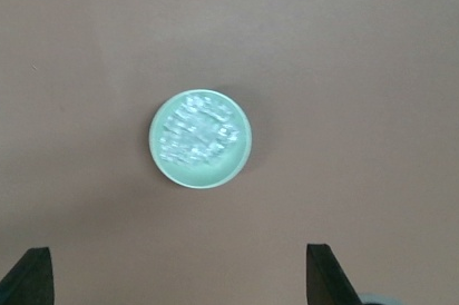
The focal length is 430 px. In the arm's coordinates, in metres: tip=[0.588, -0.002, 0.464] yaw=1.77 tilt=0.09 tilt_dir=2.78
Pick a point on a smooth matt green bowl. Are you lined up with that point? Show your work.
Smooth matt green bowl: pixel (202, 177)
Where the gripper would land: (183, 126)
Gap right in the picture ≈ 0.024 m
Gap up in the picture ≈ -0.071 m
Picture right, in the arm's axes = (cos(yaw), sin(yaw)) = (cos(1.77), sin(1.77)) = (-0.198, 0.980)
Picture up, in the arm's axes = (-sin(yaw), cos(yaw)) = (-0.980, -0.198)
Move = gap right · picture right + gap up · picture up = 0.024 · (-0.198, 0.980) + (-0.071) · (-0.980, -0.198) = (0.065, 0.038) m
Target = tip + move = (0.588, -0.002) + (0.065, 0.038) = (0.653, 0.036) m
Distance to move = √(0.065² + 0.038²) = 0.075 m
Lined up (within 0.02 m)? 0.075 ≥ 0.02, so no
